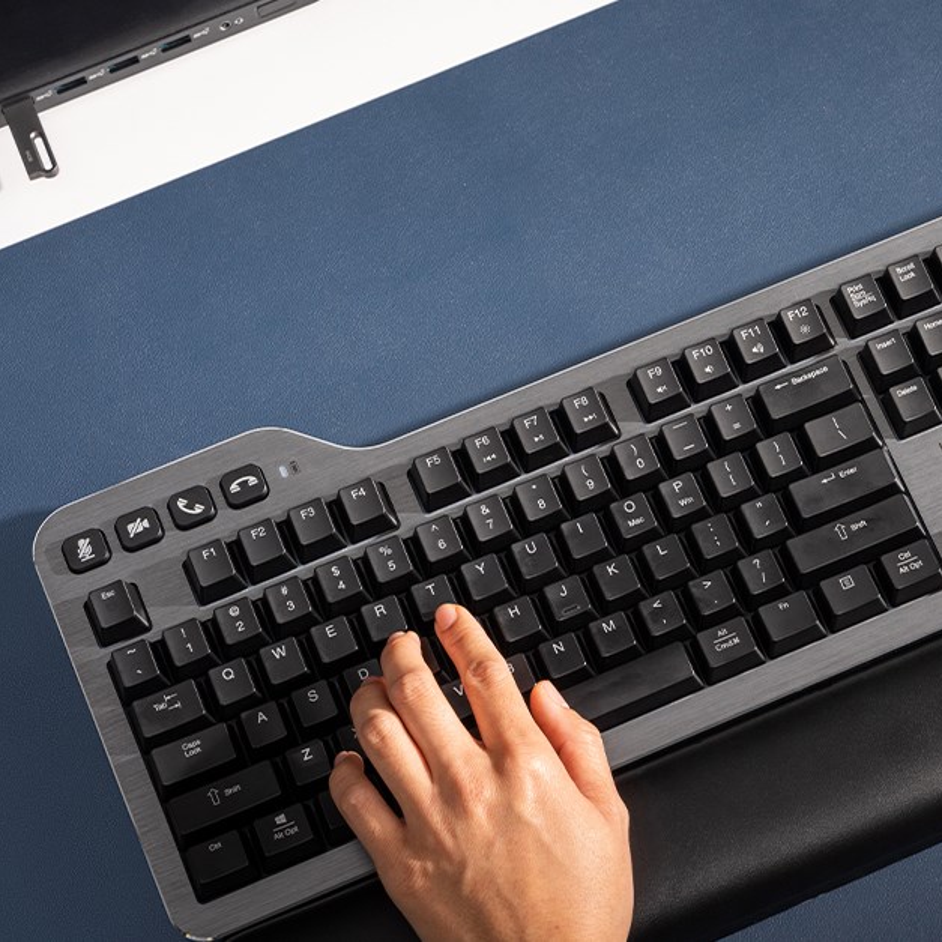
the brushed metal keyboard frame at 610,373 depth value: 31.0 inches
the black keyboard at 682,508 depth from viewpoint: 30.4 inches
